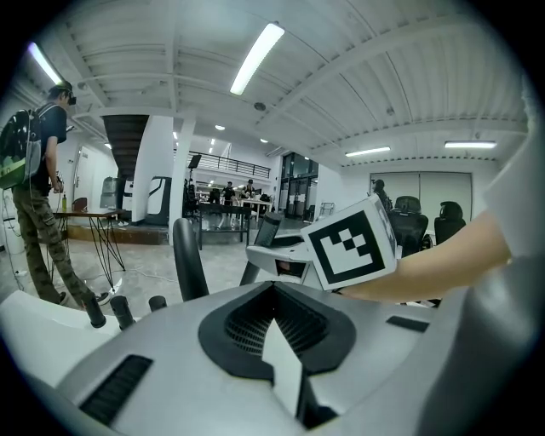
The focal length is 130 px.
I want the one farther from the camera, point x=234, y=103 or point x=370, y=211. point x=234, y=103
I want to know how far point x=219, y=280 is from the camera. (in meters) 1.40
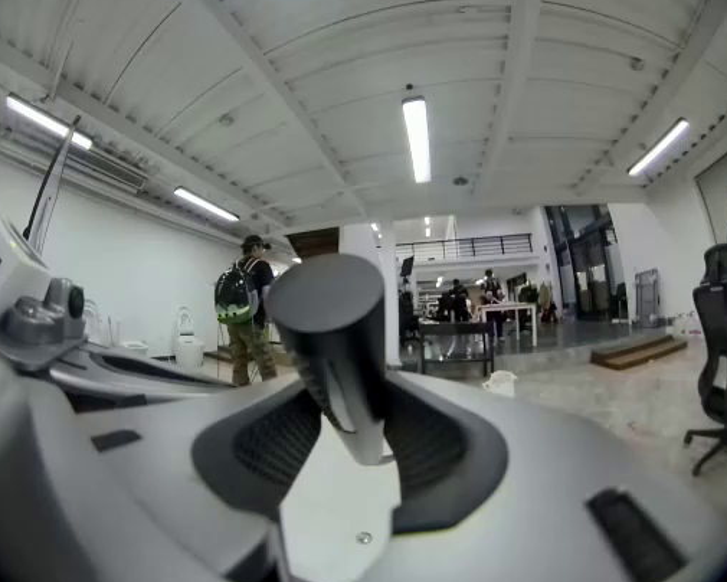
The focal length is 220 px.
I want the one farther from the camera, point x=313, y=234 or point x=203, y=200. point x=313, y=234
I want to know how far point x=550, y=352 is from the camera. (in meters) 2.74
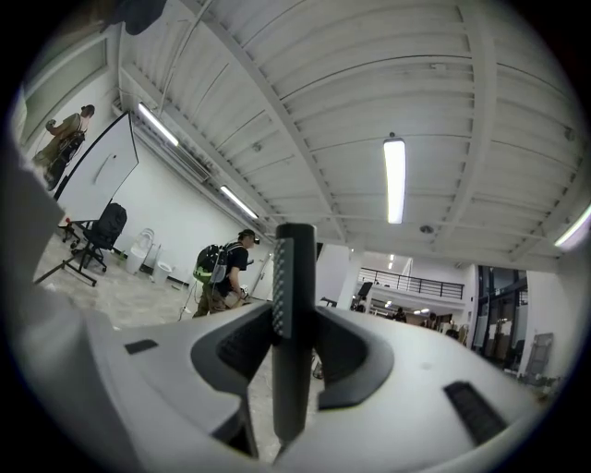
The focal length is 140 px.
I want the one farther from the camera, point x=293, y=137 or point x=355, y=267. point x=355, y=267
I want to know how far point x=263, y=274 is from the camera. (in meters) 4.93
